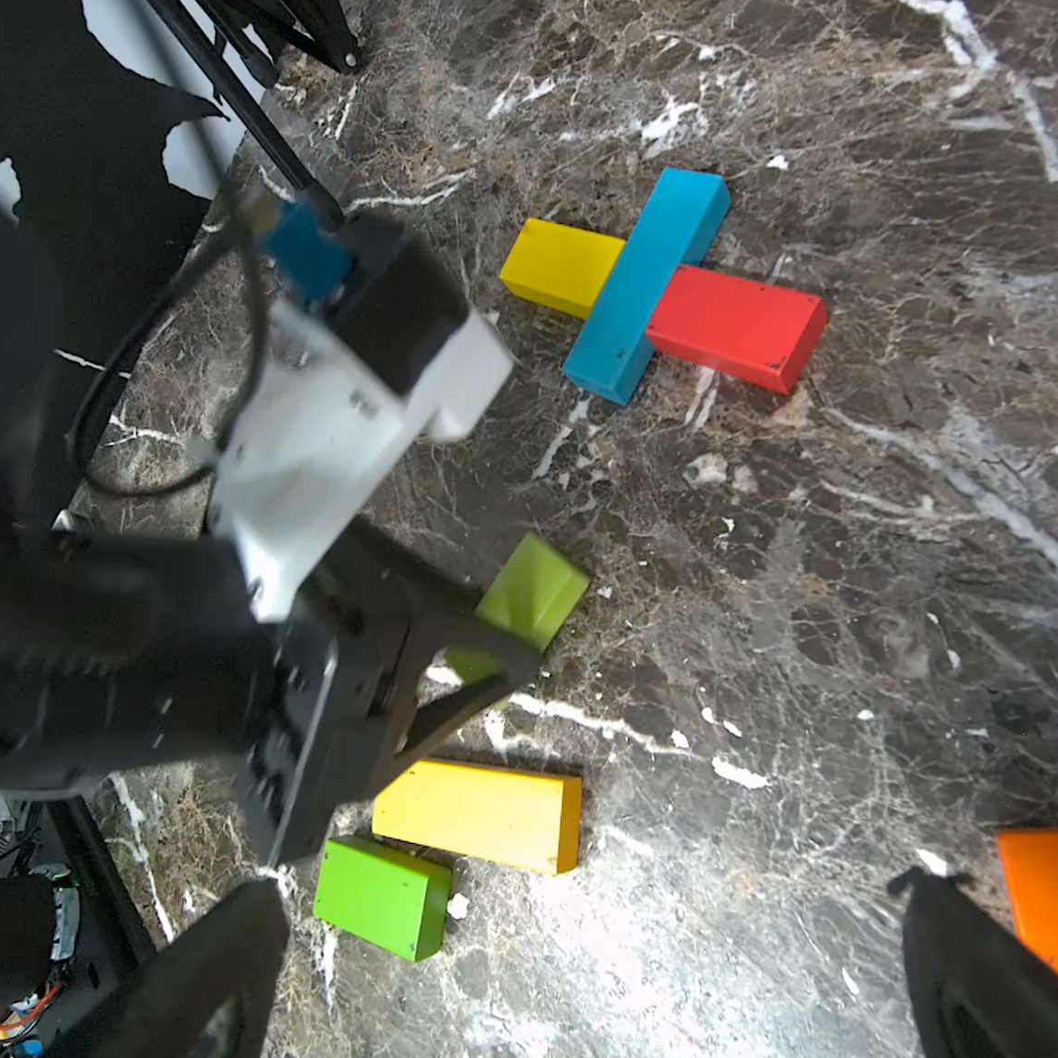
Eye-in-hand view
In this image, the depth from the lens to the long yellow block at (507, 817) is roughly 23 cm.
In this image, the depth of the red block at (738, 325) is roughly 22 cm.
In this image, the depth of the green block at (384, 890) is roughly 25 cm.
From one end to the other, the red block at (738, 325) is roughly 6 cm.
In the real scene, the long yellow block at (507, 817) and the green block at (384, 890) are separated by 7 cm, point to point.
